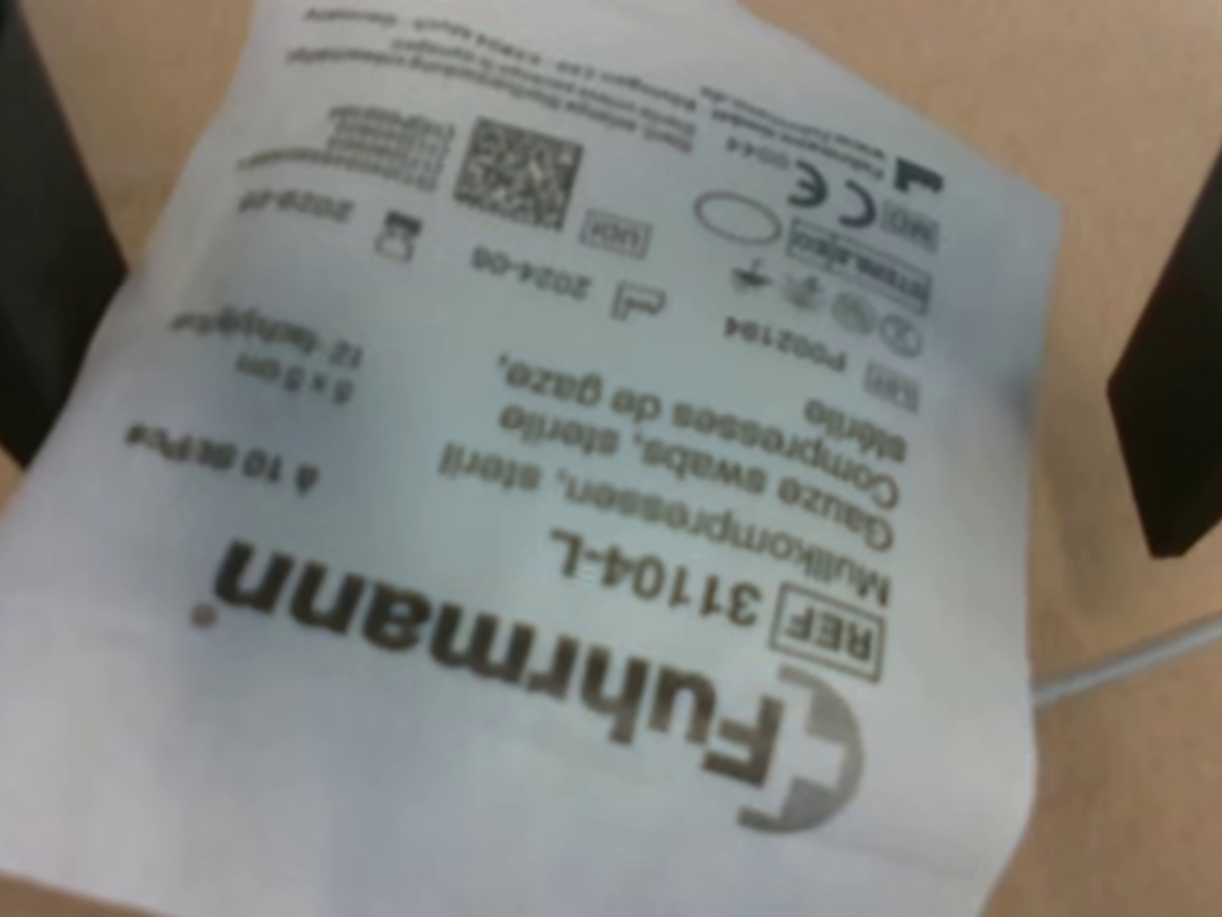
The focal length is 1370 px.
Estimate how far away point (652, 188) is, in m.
0.10
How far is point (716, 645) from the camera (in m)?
0.08
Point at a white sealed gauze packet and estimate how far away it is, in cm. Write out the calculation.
Position in the image: (549, 514)
Endpoints: (84, 364), (1025, 609)
Size in the image = sqrt((1025 - 84)^2 + (609 - 364)^2) = 972 px
Real size ≈ 6.6 cm
Distance = focal length * real size / size in the image = 1370 * 6.6 / 972 = 9.3 cm
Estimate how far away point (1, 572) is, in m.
0.08
